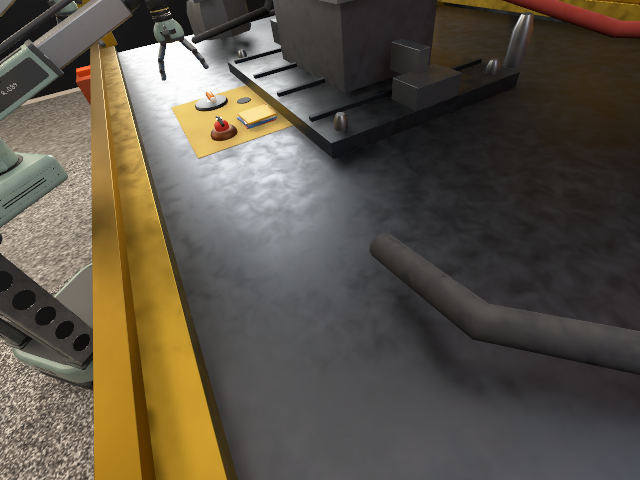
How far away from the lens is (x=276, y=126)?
130.9 cm

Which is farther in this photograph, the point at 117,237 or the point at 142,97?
the point at 142,97

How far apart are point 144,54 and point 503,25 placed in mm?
2494

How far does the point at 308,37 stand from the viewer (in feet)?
4.612

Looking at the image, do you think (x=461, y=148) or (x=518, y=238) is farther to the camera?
(x=461, y=148)

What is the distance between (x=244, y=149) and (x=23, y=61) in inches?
24.82

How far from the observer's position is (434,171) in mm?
981

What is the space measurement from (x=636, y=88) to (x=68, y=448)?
103.30 inches

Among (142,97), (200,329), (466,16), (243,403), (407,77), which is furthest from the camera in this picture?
(466,16)

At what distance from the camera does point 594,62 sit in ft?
4.633

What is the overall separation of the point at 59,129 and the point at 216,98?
333.4 cm

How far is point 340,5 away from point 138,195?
3.070 ft

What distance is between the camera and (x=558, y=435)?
482 millimetres

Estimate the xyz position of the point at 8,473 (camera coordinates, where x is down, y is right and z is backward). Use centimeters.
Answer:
(91.3, -121.8, -124.9)

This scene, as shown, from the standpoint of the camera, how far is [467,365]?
1.862ft

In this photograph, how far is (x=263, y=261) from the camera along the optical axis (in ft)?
2.616

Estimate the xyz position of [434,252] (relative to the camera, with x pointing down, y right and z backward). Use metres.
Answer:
(0.030, 0.271, -0.757)

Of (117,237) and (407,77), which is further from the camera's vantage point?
(407,77)

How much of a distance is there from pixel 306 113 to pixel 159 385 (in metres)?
1.033

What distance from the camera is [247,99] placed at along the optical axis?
5.047ft

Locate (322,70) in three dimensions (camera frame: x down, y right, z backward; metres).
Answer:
(-0.752, 0.011, -1.417)

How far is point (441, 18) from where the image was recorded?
86.73 inches

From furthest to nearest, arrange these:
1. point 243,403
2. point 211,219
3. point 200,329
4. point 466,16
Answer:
point 466,16, point 211,219, point 200,329, point 243,403
